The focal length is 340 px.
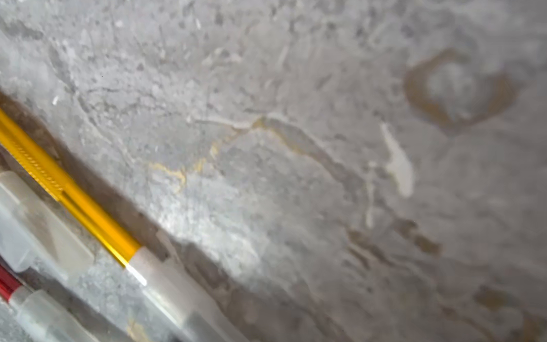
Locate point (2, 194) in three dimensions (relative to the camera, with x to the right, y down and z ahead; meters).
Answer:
(-0.086, 0.007, 0.091)

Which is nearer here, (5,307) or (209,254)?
(209,254)

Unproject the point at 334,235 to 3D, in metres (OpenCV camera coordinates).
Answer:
(0.012, 0.013, 0.078)

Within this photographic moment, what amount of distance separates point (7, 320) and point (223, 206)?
114 millimetres

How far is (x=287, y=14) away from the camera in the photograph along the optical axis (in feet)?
0.236

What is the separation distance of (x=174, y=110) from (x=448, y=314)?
0.068 metres

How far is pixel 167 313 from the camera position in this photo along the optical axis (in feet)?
0.271

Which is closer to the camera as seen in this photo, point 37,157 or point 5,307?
point 37,157

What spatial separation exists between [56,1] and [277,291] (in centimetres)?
9.3

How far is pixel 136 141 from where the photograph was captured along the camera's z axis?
3.38 inches

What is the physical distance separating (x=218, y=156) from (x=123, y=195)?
0.105 ft

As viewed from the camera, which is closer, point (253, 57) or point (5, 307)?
point (253, 57)

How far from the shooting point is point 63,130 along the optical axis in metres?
0.092

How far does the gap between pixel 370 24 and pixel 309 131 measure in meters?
0.021

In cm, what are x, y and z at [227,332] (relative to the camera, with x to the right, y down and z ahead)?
(-1.2, 3.7, 8.6)

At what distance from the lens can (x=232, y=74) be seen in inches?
3.02

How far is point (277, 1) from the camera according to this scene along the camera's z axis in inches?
2.82

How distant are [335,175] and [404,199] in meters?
0.012

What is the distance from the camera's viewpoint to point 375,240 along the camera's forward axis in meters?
0.077

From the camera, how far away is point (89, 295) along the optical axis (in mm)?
102

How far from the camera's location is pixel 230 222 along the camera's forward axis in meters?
0.084
